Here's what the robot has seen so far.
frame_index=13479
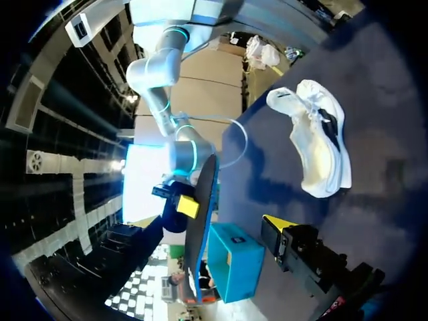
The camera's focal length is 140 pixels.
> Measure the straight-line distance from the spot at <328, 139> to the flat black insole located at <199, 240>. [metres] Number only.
0.260
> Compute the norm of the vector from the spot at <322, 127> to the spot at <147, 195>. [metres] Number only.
1.829
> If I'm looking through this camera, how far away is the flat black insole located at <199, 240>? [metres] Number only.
0.147
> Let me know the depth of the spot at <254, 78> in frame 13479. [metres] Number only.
2.092
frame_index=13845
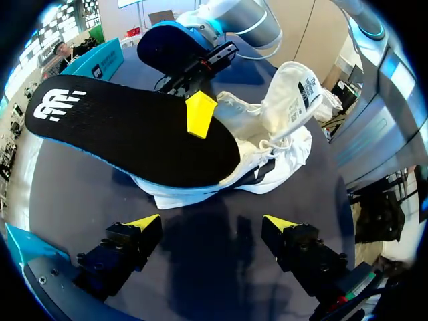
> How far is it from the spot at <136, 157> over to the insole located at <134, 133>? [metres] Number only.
0.017
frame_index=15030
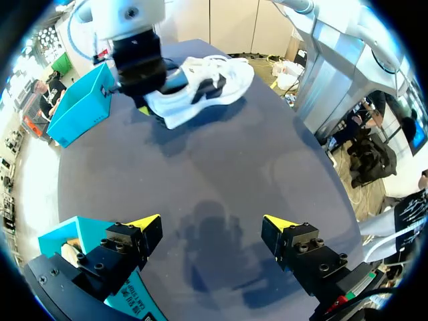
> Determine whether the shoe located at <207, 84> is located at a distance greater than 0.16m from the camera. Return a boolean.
True
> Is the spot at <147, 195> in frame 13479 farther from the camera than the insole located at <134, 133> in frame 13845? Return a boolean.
True
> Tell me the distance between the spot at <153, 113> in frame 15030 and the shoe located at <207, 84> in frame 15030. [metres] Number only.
0.133
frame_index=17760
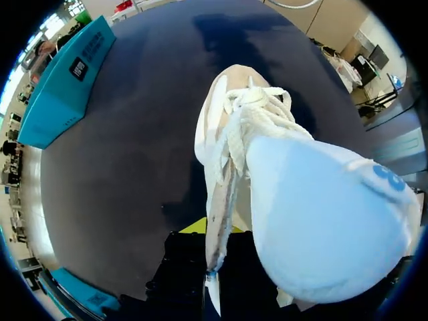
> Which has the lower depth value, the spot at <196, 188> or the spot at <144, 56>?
spot at <196, 188>
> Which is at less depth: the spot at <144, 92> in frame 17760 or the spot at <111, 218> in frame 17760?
spot at <111, 218> in frame 17760
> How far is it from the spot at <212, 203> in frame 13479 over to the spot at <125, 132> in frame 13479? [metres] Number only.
6.294
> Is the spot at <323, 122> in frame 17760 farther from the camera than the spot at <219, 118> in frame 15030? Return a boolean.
False
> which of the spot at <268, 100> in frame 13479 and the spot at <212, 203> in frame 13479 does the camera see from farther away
spot at <268, 100> in frame 13479
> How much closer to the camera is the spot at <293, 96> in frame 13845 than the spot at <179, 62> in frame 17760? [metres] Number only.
0.092
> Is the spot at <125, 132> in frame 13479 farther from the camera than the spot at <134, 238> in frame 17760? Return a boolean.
True
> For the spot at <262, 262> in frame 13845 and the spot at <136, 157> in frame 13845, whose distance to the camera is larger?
spot at <262, 262> in frame 13845
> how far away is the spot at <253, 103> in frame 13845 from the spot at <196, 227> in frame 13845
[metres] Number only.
0.290
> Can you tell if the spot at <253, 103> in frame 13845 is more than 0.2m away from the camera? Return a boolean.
True
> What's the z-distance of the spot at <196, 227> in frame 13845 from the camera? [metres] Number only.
0.187
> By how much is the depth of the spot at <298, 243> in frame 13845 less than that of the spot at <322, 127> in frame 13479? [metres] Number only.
0.135
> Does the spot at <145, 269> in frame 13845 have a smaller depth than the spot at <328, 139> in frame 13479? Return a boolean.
True
